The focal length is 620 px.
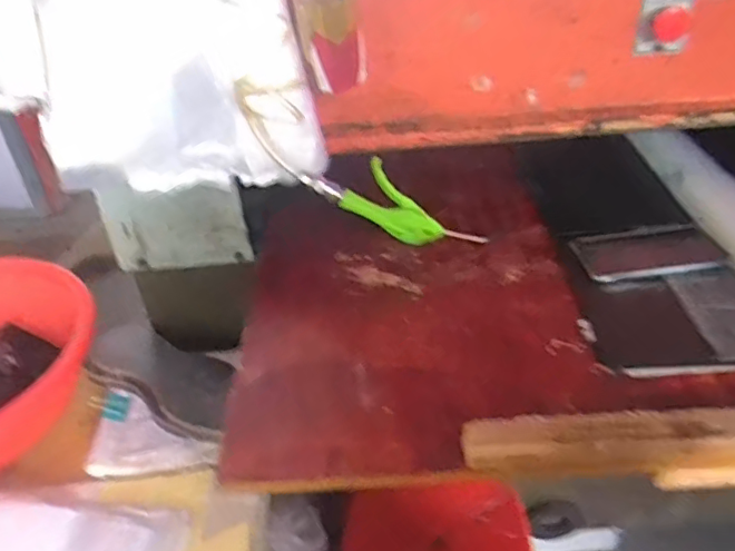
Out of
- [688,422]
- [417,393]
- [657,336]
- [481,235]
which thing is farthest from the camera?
[481,235]

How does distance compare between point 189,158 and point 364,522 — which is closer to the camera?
point 189,158

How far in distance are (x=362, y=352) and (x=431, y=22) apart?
408 millimetres

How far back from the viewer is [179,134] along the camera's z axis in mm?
712

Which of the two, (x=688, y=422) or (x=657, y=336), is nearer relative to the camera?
(x=688, y=422)

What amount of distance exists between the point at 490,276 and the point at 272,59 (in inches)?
14.14

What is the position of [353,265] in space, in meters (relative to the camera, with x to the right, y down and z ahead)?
(-0.018, -0.013, 0.810)

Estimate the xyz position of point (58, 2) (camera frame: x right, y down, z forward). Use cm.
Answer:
(-31.3, -27.6, 62.3)

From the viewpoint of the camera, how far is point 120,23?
642mm

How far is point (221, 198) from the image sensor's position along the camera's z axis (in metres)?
0.820

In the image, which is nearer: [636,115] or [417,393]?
[417,393]

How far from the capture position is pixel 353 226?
0.814 m

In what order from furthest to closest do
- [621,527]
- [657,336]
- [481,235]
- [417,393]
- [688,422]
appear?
[621,527]
[481,235]
[657,336]
[417,393]
[688,422]

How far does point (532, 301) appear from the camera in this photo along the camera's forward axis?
712mm

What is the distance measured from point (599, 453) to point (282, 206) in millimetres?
510

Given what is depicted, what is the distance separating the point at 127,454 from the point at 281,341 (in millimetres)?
305

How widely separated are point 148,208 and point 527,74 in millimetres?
525

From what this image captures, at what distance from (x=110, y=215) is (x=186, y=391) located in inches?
10.43

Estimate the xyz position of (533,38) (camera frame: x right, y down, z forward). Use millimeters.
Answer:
(201, -287, 749)

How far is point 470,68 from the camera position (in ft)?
2.581

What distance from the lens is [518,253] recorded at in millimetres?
776

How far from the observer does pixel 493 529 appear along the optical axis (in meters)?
0.954

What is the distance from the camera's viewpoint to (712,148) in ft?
2.984
